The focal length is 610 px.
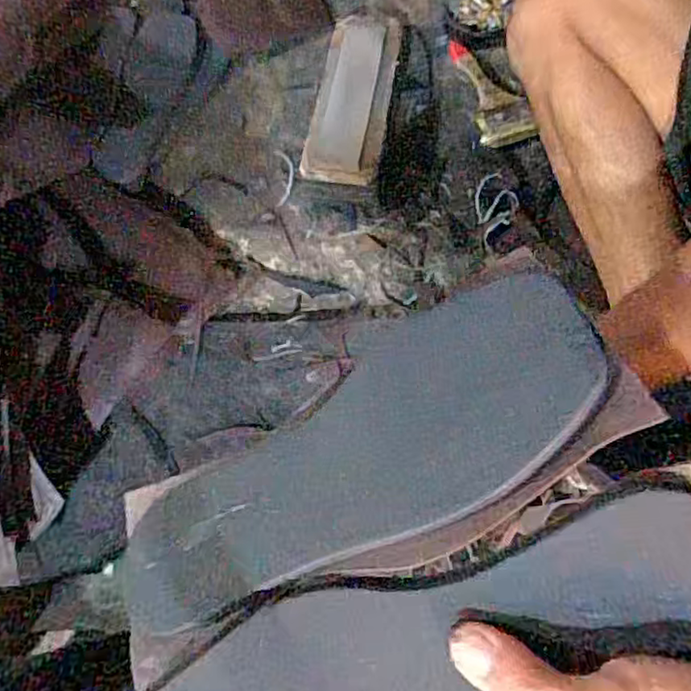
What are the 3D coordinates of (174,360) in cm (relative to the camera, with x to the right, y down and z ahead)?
(-18.0, 0.8, 65.6)

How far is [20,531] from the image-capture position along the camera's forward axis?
1.918 ft

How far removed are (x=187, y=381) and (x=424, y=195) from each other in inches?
12.79

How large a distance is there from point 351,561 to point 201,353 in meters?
0.423

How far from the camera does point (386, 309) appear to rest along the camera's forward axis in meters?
0.663

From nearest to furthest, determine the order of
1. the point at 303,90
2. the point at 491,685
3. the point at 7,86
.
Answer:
the point at 491,685, the point at 7,86, the point at 303,90

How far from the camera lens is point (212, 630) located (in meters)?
0.281

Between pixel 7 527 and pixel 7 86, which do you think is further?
pixel 7 86

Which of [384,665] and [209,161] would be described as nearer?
[384,665]

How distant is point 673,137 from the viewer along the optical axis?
44.2 centimetres

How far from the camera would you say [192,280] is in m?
0.676

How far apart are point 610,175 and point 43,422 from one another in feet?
1.839

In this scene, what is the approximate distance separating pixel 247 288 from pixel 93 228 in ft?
0.594

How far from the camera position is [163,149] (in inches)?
27.84

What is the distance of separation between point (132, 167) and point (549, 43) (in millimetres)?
478

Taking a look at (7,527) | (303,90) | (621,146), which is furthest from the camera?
(303,90)

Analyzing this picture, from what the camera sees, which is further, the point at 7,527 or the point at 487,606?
the point at 7,527

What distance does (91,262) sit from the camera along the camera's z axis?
65.0cm

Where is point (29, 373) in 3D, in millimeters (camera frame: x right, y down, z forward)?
(-307, 20, 608)

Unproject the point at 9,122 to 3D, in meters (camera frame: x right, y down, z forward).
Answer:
(-0.367, -0.248, 0.636)

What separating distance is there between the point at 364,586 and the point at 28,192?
0.558 meters

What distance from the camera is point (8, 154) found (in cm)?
62.4

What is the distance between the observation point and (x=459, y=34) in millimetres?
703
